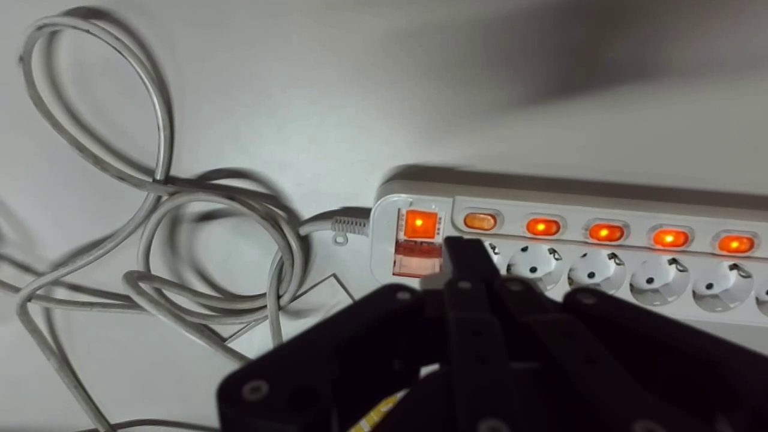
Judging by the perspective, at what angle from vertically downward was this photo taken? roughly 21 deg
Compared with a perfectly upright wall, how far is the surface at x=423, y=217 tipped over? roughly 87 deg
